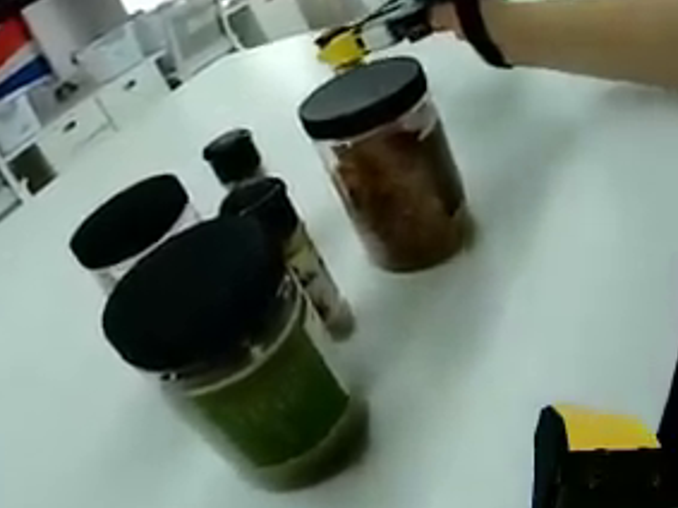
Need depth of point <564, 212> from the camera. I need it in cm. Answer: 32.4 centimetres
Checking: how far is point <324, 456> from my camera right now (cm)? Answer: 23.8 centimetres
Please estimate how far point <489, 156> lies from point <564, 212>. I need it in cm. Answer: 10.8 centimetres
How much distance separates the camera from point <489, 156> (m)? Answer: 0.413 metres
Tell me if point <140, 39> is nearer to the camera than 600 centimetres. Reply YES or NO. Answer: YES
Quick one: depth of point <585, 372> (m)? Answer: 0.230 metres
